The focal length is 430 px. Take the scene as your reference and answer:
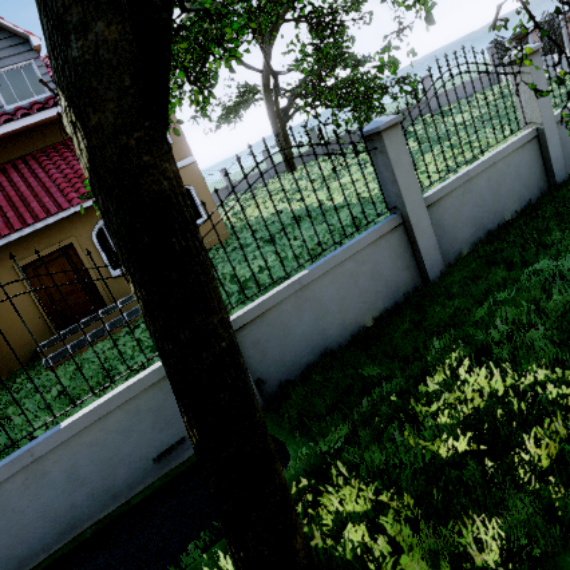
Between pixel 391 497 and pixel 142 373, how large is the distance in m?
2.80

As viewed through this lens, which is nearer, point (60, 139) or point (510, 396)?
point (510, 396)

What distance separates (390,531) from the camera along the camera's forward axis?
125 inches

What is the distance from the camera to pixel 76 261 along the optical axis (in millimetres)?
11490

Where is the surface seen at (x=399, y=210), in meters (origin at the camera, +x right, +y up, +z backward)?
(1.67, 1.12, -6.71)

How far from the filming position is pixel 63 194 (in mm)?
11395

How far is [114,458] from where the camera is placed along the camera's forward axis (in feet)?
14.9

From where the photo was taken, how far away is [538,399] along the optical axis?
3866 mm

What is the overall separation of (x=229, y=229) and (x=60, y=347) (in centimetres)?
943

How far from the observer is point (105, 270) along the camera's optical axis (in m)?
11.9

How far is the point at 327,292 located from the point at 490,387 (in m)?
2.32

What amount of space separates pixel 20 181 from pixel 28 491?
10342mm

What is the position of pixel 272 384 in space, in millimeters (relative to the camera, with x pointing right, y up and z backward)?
(-193, -1301, -5638)

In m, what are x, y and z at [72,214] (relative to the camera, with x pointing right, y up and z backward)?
(-5.96, 1.98, -11.30)

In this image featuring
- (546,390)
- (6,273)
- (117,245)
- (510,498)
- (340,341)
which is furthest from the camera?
(6,273)

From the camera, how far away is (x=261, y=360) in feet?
18.1

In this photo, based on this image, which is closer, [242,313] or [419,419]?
[419,419]

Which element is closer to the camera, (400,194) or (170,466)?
(170,466)

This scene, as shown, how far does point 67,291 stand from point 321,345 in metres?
8.59

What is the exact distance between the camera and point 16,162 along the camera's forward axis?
1205 centimetres

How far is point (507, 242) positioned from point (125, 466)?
6381 mm

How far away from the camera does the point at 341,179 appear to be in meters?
18.3

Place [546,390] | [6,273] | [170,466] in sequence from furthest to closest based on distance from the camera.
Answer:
[6,273] → [170,466] → [546,390]
